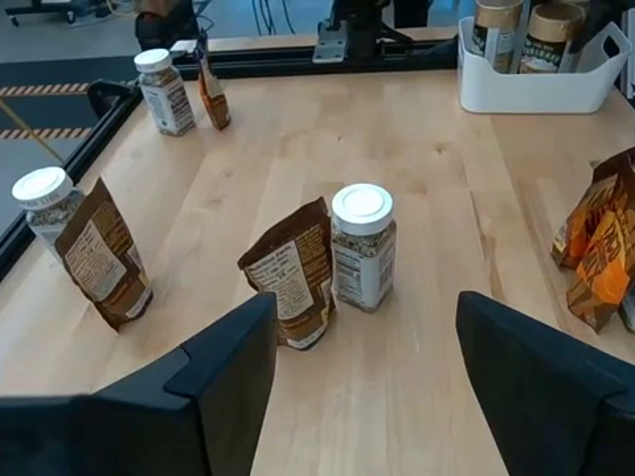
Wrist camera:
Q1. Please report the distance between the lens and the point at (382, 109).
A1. About 23.9 inches

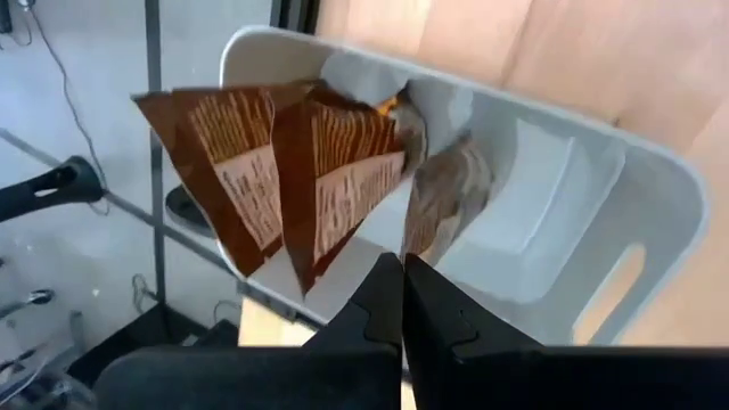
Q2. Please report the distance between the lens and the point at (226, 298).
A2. About 71.4 inches

